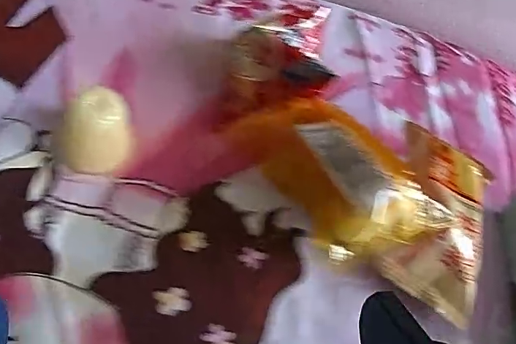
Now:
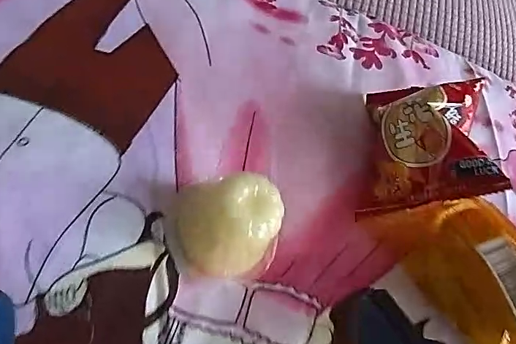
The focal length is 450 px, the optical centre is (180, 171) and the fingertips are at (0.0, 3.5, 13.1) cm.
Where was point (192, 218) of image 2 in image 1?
[63, 127]
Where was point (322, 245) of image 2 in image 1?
[180, 150]
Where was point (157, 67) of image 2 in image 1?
[54, 33]
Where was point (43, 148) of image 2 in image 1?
out of view
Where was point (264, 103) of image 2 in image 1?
[138, 51]
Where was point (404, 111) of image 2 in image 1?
[241, 37]
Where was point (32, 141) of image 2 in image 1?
out of view
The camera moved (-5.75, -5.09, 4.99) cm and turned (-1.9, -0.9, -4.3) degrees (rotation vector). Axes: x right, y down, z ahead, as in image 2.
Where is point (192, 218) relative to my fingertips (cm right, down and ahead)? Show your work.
In image 1: (63, 127)
Lens distortion: small
Without the rotation = (63, 127) rotated by (1.9, 0.9, 4.3) degrees = (74, 104)
Disparity in x = 74 - 192 = -118 px
Pixels from centre = 74 - 180 = -106 px
Depth = (focal length * move right - pixels from centre * move ahead) / disparity = (450 * (-5.75) - (-106) * 4.99) / (-118) = (-2587.5 - (-528.94)) / (-118) = -2058.56 / (-118) = 17.4 cm
Right of the camera = (x - centre x) * depth / focal length = (192 - 180) * 17.4 / 450 = 0.5 cm
Down from the camera = (y - centre y) * depth / focal length = (218 - 171) * 17.4 / 450 = 1.8 cm
Offset = (right, down, depth) - fingertips = (0.5, 1.8, 17.4) - (0.0, 3.5, 13.1) = (0.5, -1.7, 4.3) cm
If I closed now, would that point be between the fingertips? no
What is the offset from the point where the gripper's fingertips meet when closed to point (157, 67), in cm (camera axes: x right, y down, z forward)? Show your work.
In image 1: (54, 33)
Lens distortion: too large to triangulate
Estimated depth: about 21.7 cm
Right of the camera = (x - centre x) * depth / focal length = (157 - 180) * 21.7 / 450 = -1.1 cm
Down from the camera = (y - centre y) * depth / focal length = (67 - 171) * 21.7 / 450 = -5.0 cm
Offset = (right, down, depth) - fingertips = (-1.1, -5.0, 21.7) - (0.0, 3.5, 13.1) = (-1.1, -8.5, 8.6) cm
If I closed now, would that point be between the fingertips? no
